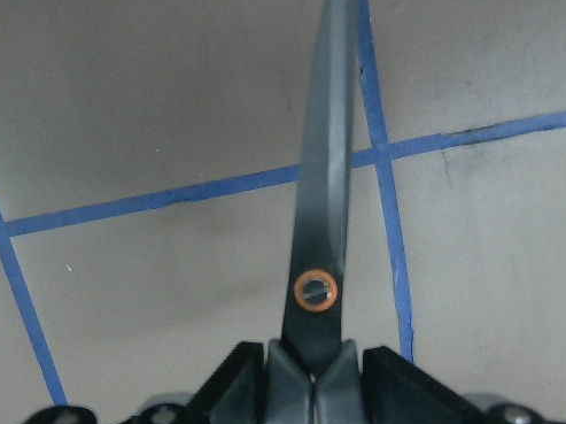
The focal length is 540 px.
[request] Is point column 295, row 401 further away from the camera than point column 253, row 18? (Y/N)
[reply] N
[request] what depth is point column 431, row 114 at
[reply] Around 32.4 centimeters.
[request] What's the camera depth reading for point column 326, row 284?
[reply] Around 13.9 centimeters.
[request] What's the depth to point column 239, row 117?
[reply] I'd estimate 31.7 centimeters.
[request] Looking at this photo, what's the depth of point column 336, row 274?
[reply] Maybe 13.9 centimeters.
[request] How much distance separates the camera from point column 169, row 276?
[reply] Depth: 33.6 centimeters.
